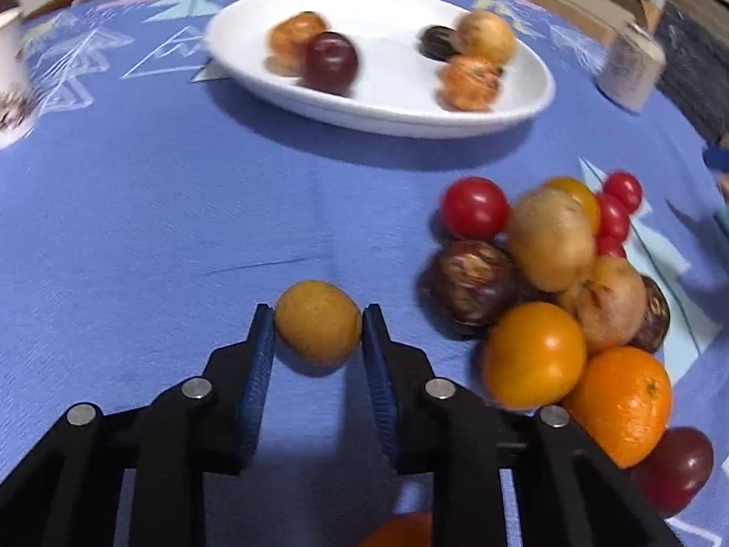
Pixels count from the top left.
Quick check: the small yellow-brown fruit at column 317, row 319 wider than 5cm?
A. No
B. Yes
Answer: A. No
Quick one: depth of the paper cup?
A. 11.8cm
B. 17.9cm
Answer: B. 17.9cm
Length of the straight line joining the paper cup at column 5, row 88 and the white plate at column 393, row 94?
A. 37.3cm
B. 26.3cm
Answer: B. 26.3cm
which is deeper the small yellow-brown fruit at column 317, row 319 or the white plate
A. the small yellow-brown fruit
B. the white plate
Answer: B. the white plate
